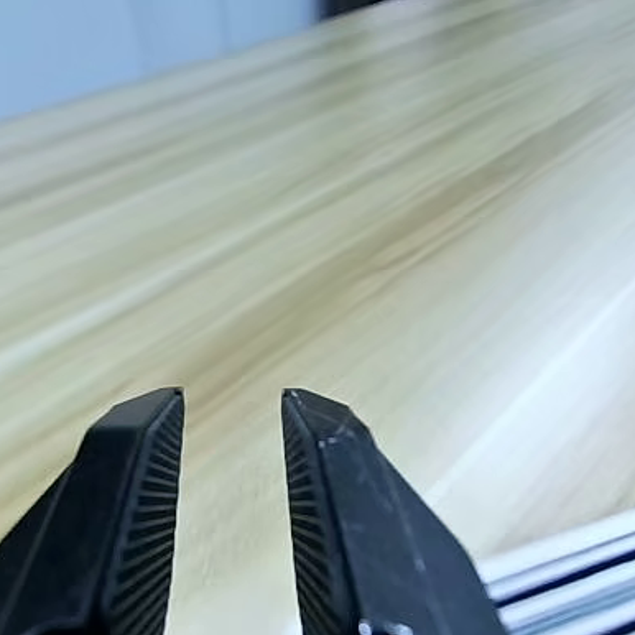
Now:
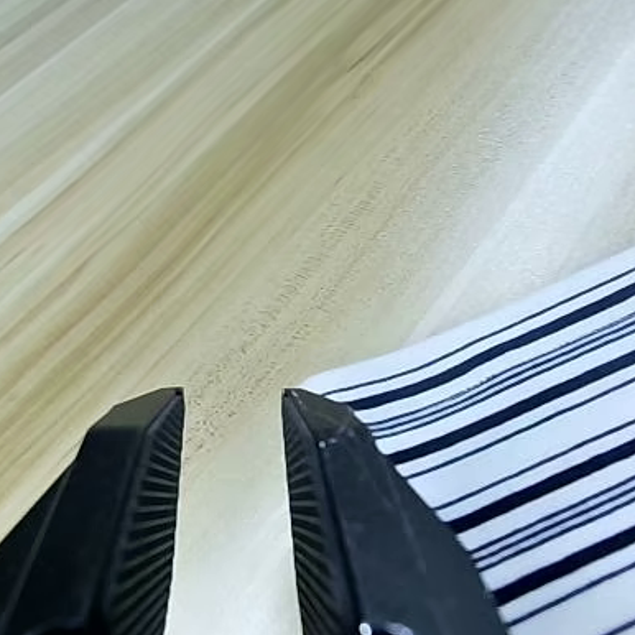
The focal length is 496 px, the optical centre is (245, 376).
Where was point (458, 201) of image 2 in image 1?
[456, 404]
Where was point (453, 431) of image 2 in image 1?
hidden
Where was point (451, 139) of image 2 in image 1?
[456, 349]
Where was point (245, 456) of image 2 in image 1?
[244, 599]
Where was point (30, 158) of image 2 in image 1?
[96, 278]
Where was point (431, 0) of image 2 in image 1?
[452, 230]
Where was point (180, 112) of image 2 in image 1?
[233, 270]
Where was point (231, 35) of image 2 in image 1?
[285, 217]
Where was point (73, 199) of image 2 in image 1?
[127, 323]
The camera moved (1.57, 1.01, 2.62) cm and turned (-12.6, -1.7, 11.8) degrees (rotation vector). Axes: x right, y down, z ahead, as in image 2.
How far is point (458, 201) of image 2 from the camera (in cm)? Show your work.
Match in image 1: (456, 404)
Lens distortion: small
Without the rotation = (456, 404) rotated by (12.6, 1.7, -11.8) degrees = (468, 247)
Disparity in y = 247 − 201 = 46 px
Pixels from centre = 247 − 376 = -129 px
Depth = (focal length × move down − pixels from centre × move ahead) / disparity = (496 × 1.01 − (-129) × 2.62) / 46 = (500.96 − (-337.98)) / 46 = 838.94 / 46 = 18.2 cm
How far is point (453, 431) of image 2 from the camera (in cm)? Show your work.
Match in image 1: hidden, so can't triangulate
Estimated depth ≈ 13.5 cm
